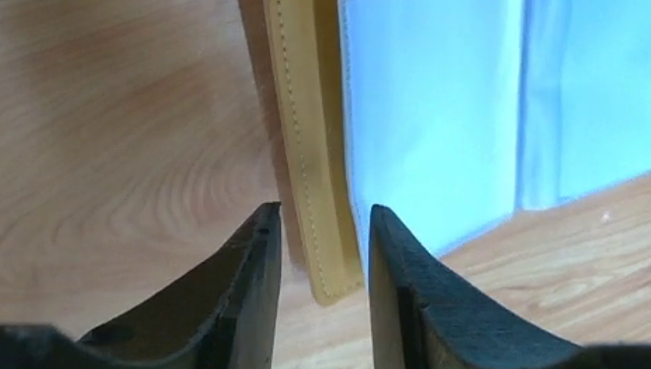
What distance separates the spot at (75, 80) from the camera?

Approx. 137 mm

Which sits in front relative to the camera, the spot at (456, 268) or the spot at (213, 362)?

The spot at (213, 362)

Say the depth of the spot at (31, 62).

Approx. 132 mm

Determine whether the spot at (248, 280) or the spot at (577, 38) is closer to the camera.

The spot at (248, 280)

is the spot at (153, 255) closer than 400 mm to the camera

Yes

